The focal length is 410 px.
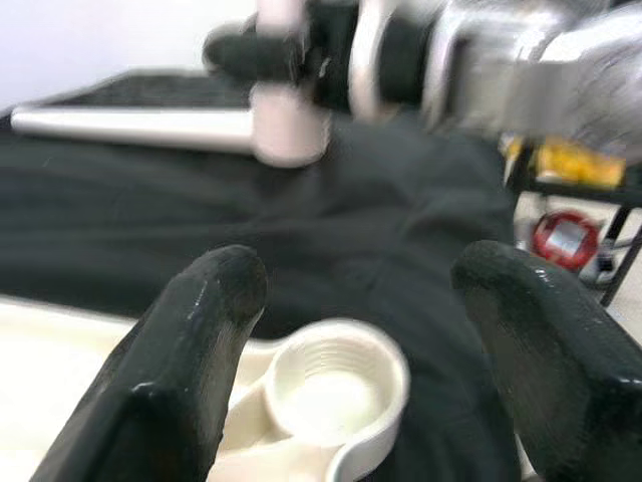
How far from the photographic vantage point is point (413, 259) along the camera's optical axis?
0.839ft

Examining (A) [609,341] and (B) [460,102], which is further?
(B) [460,102]

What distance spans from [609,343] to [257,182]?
296mm

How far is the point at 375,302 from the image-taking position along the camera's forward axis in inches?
8.87

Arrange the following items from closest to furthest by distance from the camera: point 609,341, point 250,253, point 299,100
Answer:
point 609,341, point 250,253, point 299,100

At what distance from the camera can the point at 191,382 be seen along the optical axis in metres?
0.058

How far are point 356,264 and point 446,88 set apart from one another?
4.50 inches

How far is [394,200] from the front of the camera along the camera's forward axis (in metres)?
0.310

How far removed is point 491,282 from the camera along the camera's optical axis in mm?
83

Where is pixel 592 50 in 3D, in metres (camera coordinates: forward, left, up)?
(0.158, -0.104, 0.074)

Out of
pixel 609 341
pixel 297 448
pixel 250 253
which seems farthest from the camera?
pixel 297 448

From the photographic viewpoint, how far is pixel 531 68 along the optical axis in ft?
0.543

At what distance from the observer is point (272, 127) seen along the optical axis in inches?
9.19

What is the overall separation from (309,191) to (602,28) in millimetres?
207

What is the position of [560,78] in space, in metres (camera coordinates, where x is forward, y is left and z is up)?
(0.163, -0.095, 0.065)

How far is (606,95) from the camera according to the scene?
16.0 cm

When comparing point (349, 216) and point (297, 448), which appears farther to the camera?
point (349, 216)

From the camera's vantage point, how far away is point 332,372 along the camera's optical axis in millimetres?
183

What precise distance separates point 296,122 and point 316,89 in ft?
0.102

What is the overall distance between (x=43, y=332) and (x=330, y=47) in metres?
0.204

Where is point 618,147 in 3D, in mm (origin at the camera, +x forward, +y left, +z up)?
(171, -124, 39)

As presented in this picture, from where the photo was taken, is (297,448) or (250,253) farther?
(297,448)
